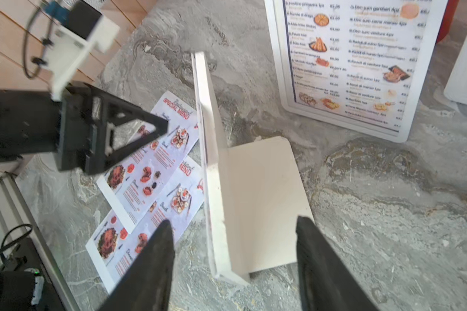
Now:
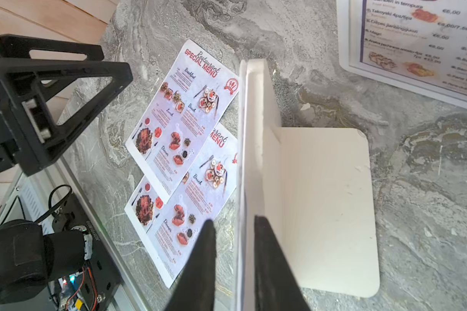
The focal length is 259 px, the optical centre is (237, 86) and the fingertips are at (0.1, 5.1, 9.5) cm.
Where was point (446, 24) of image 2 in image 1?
[334, 67]
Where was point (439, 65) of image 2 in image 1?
[339, 98]
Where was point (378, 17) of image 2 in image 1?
[299, 65]
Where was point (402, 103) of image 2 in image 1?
[324, 132]
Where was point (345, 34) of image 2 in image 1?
[282, 80]
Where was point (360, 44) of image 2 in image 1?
[292, 87]
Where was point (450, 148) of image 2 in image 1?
[356, 161]
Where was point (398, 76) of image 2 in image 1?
[319, 110]
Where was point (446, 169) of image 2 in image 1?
[355, 176]
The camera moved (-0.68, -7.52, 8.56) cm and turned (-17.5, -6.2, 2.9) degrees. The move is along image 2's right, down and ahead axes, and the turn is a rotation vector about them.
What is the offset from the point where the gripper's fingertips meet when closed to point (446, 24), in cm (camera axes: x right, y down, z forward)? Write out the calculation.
In image 1: (334, 67)
Lens distortion: small
With the camera's turn undone = (334, 67) rotated by (17.5, 6.2, -2.9) degrees = (374, -27)
Parallax in x = 374 − 446 = -72 px
Pixels from centre = 374 − 237 = 137 px
Depth = (focal length × move right − pixels from centre × move ahead) / parallax = (259 × (-0.68) − 137 × 8.56) / (-72) = (-176.12 − 1172.72) / (-72) = -1348.84 / (-72) = 18.7 cm
Right of the camera ≈ 15.2 cm
Down from the camera ≈ -4.2 cm
Offset = (right, down, depth) − fingertips = (15.2, -4.2, 18.7) − (0.1, 5.1, 9.5) = (15.1, -9.3, 9.2) cm
Between the fingers? no
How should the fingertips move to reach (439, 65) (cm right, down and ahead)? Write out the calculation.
In image 1: (339, 98)
Lens distortion: small
With the camera's turn undone = (339, 98) rotated by (17.5, 6.2, -2.9) degrees = (376, 9)
Parallax in x = 376 − 439 = -63 px
Pixels from centre = 376 − 237 = 139 px
Depth = (focal length × move right − pixels from centre × move ahead) / parallax = (259 × (-0.68) − 139 × 8.56) / (-63) = (-176.12 − 1189.84) / (-63) = -1365.96 / (-63) = 21.7 cm
Right of the camera ≈ 17.1 cm
Down from the camera ≈ -1.6 cm
Offset = (right, down, depth) − fingertips = (17.1, -1.6, 21.7) − (0.1, 5.1, 9.5) = (17.0, -6.7, 12.2) cm
Between the fingers? no
